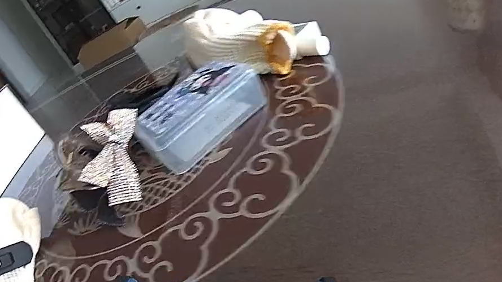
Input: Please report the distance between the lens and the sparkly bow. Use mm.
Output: 220
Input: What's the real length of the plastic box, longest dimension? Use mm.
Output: 93
